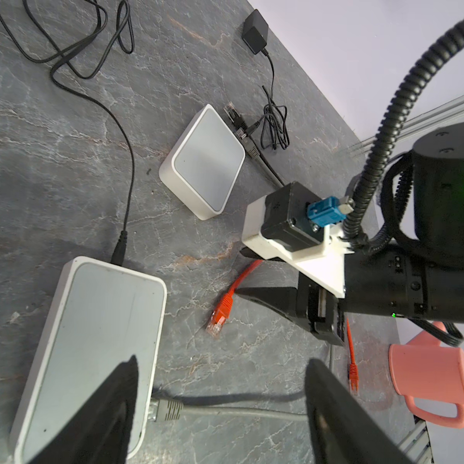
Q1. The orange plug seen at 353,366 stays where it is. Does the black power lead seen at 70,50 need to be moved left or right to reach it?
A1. Right.

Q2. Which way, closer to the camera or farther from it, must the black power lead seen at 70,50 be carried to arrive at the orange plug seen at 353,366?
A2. Farther.

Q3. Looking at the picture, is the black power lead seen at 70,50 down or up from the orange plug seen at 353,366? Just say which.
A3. Up.

